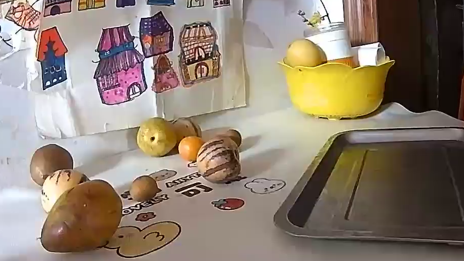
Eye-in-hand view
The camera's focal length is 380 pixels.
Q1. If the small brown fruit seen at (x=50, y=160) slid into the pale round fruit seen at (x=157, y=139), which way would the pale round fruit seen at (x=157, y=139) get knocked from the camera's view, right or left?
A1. Right

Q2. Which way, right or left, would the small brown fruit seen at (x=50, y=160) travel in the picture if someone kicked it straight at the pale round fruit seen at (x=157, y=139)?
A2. Right

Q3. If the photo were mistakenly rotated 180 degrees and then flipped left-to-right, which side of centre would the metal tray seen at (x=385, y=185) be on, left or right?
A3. Right

